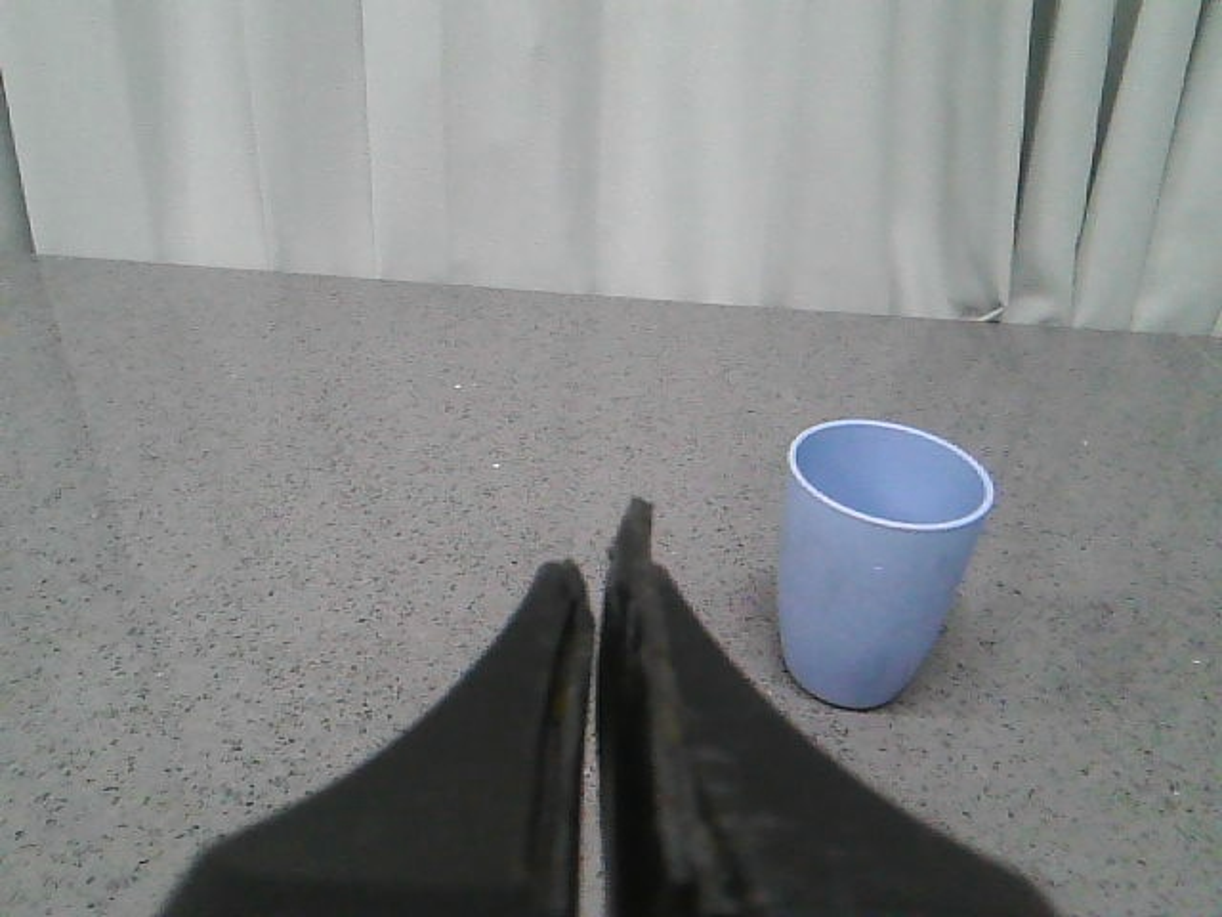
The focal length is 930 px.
Input: Give me the longest visible dimension of the blue cup. (in centimeters)
Output: 12.0cm
Input: How wide is the blue cup from the gripper's point of view? (in centimeters)
Output: 6.9cm
